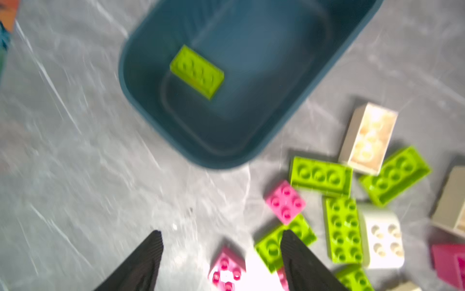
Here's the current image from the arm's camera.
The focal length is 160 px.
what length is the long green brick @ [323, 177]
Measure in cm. Roughly 6.6 centimeters at its longest.
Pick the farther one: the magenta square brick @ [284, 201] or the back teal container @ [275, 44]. Looks like the back teal container.
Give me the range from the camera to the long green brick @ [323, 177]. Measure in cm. The long green brick @ [323, 177] sits about 18.3 centimeters away.
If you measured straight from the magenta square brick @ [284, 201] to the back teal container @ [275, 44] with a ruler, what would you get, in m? Approximately 0.179 meters.
